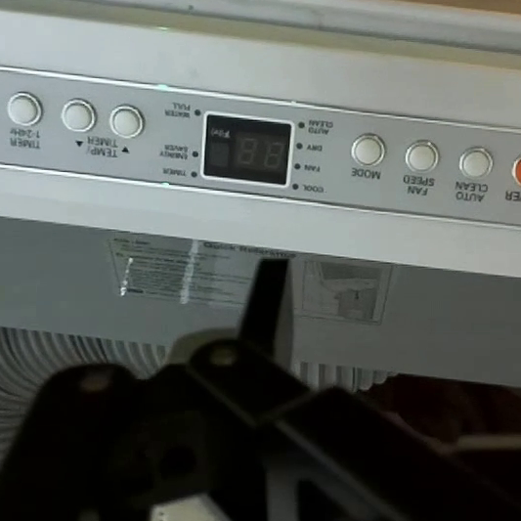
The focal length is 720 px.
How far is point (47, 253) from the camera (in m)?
0.40
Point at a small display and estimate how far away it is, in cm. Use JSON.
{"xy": [246, 143], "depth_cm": 33.9}
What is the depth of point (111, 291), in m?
0.42
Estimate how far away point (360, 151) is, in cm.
33.8
